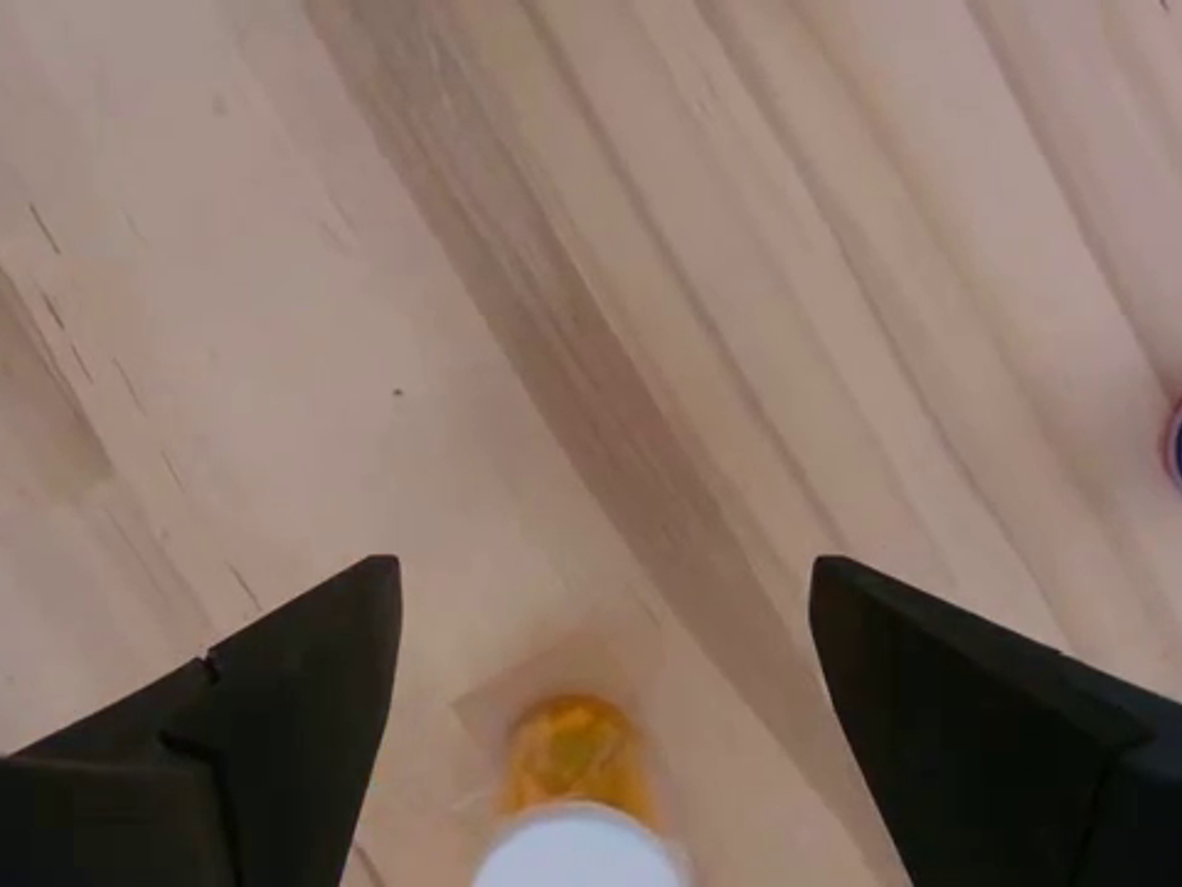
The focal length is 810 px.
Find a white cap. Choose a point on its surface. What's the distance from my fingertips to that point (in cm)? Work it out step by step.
Where the fingertips would meet: pixel (617, 582), depth ≈ 10.9 cm
White cap: pixel (582, 846), depth ≈ 16.2 cm
Forward = object depth - fingertip depth = 16.2 - 10.9 = 5.3 cm
Right of the fingertips ≈ -0.2 cm
Down from the fingertips ≈ 6.2 cm
Distance = sqrt(forward^2 + right^2 + down^2) = sqrt(5.3^2 + (-0.2)^2 + 6.2^2) = 8.2 cm
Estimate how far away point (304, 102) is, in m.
0.212
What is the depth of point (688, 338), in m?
0.215
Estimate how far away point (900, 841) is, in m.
0.087
